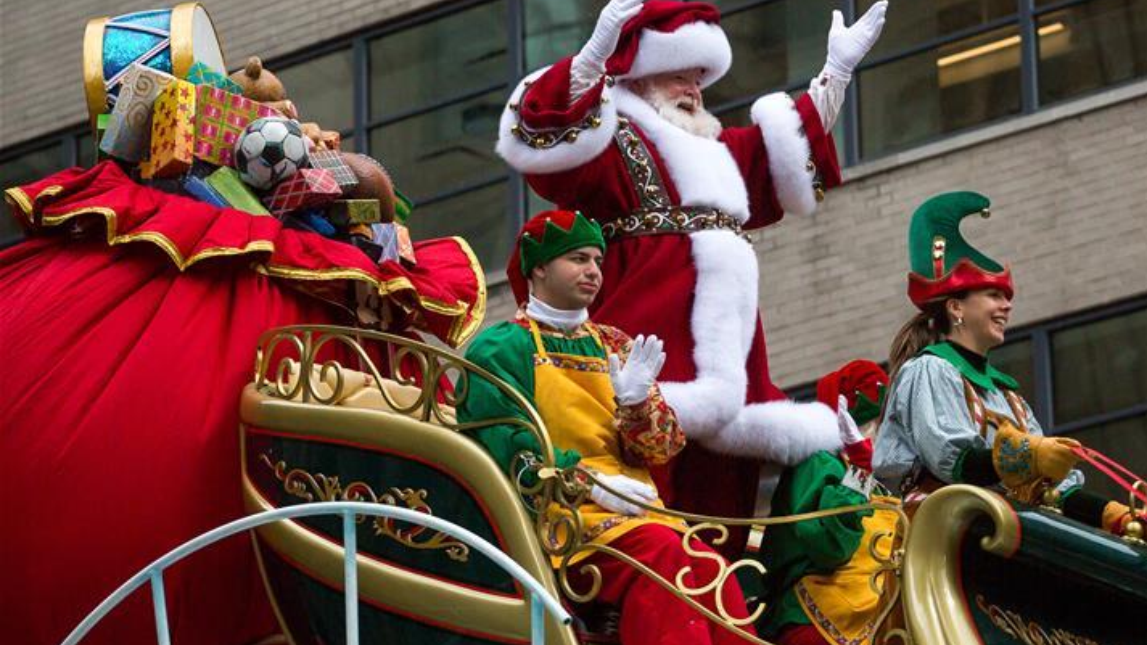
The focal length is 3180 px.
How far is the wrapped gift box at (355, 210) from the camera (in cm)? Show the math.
Opposite edges: (328, 212), (380, 212)
Actual span: about 19.7 cm
Span in pixels = 380 - 328 = 52 px
Distance from the camera = focal length * actual span / span in pixels = 3180 * 19.7 / 52 = 1204.7 cm
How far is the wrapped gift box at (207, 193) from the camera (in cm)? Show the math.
Opposite edges: (182, 186), (226, 201)
Actual span: about 16.8 cm
Span in pixels = sqrt((226 - 182)^2 + (201 - 186)^2) = 46 px
Distance from the camera = focal length * actual span / span in pixels = 3180 * 16.8 / 46 = 1161.4 cm
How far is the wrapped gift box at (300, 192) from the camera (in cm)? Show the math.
Opposite edges: (269, 208), (334, 177)
Actual span: about 26.8 cm
Span in pixels = sqrt((334 - 269)^2 + (208 - 177)^2) = 72 px
Distance from the camera = focal length * actual span / span in pixels = 3180 * 26.8 / 72 = 1183.7 cm
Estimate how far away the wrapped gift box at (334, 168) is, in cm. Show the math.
Opposite edges: (315, 149), (355, 189)
Actual span: about 21.2 cm
Span in pixels = sqrt((355 - 315)^2 + (189 - 149)^2) = 57 px
Distance from the camera = focal length * actual span / span in pixels = 3180 * 21.2 / 57 = 1182.7 cm
